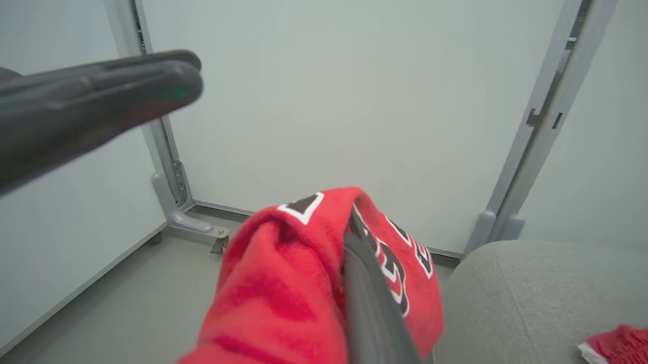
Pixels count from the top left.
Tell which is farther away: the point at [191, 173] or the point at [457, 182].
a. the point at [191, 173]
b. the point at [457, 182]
a
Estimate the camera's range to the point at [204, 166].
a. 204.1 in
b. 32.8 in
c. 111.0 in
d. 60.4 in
b
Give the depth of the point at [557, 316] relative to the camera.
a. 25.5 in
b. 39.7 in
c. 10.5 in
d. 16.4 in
c
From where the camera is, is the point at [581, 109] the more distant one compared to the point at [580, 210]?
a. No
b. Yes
a
